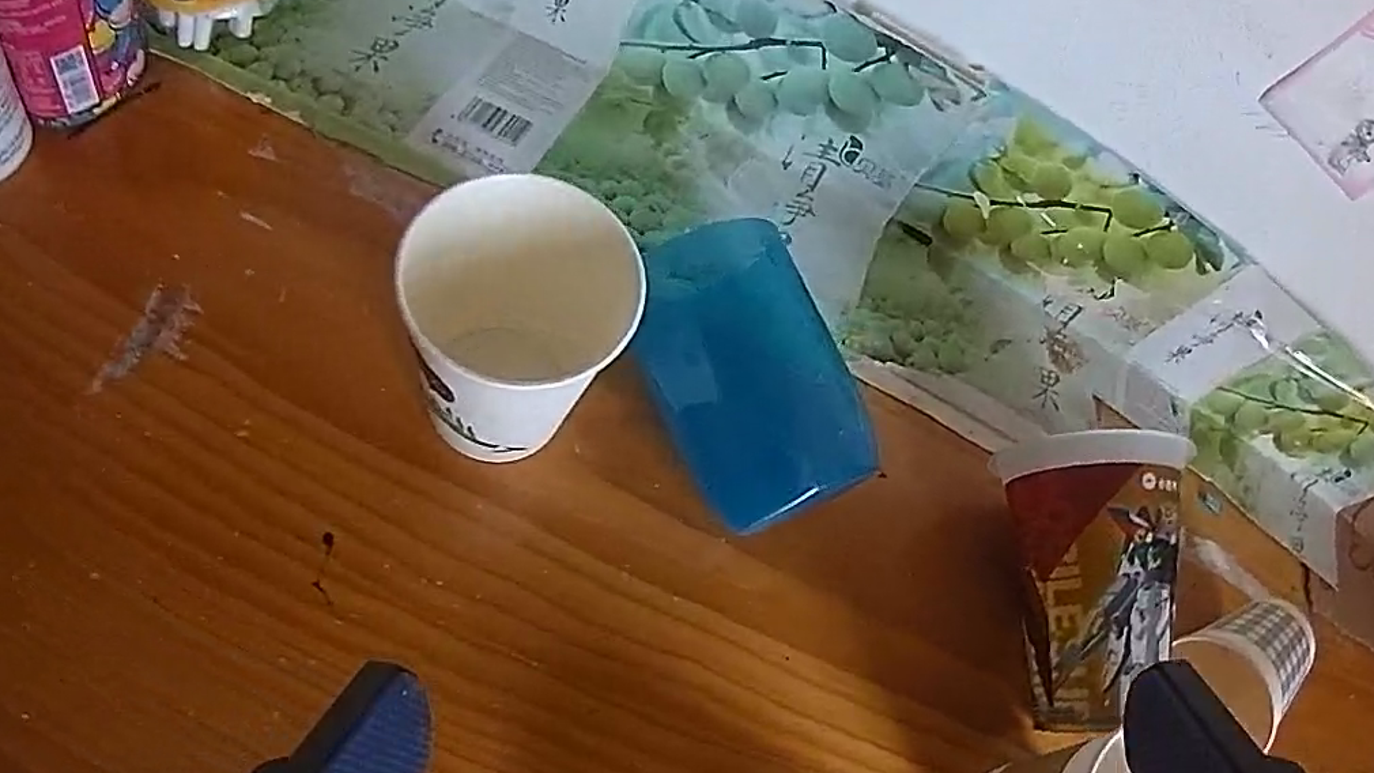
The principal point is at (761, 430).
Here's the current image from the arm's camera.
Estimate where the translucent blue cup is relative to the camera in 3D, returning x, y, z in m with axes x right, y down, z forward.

[-0.005, -0.012, 0.281]

